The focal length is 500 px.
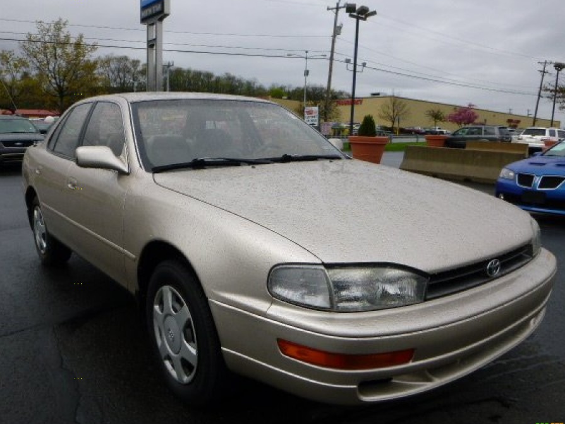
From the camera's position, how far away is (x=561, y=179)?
23.0 ft

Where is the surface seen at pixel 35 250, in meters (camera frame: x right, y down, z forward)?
(-2.69, 0.42, 5.37)

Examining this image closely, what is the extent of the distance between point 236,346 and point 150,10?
1638 cm

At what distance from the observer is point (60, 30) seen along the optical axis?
116 ft

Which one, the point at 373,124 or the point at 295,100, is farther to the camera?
the point at 295,100

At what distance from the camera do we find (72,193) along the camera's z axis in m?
3.60

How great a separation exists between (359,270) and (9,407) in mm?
1856

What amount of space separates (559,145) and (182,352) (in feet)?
26.9

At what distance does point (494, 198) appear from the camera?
306cm

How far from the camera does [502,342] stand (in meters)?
2.31

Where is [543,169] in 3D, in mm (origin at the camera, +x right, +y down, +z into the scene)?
(3774, -623, 7319)

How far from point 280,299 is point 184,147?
151cm

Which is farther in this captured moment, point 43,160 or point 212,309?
point 43,160

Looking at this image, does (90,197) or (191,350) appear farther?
(90,197)

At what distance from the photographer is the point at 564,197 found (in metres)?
6.88

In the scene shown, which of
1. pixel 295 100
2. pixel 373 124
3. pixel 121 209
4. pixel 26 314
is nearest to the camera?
pixel 121 209

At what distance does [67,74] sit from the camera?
3637 centimetres

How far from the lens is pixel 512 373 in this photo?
2.80m

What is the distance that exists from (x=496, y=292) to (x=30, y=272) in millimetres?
4026

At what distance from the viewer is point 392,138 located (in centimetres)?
5110

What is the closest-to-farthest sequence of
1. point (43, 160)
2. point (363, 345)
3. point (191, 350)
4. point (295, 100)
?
point (363, 345) → point (191, 350) → point (43, 160) → point (295, 100)

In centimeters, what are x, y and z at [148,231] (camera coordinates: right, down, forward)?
(-68, 10, 254)

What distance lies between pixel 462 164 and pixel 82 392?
38.0 feet
